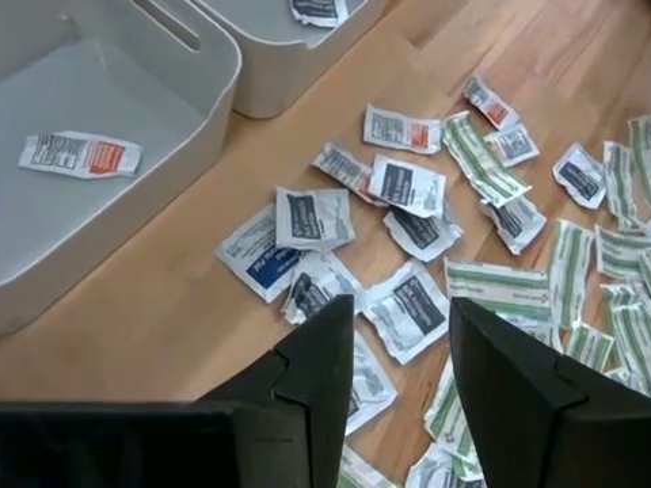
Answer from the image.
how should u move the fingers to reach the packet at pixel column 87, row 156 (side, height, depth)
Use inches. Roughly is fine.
left 7, up 1, forward 7
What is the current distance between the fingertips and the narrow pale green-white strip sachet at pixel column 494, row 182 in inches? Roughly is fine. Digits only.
10
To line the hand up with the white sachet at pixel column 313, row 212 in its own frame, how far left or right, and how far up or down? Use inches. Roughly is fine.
left 2, down 1
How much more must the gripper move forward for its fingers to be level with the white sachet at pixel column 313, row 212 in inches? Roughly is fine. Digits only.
7
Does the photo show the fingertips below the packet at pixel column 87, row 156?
yes
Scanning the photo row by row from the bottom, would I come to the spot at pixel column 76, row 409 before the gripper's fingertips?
yes
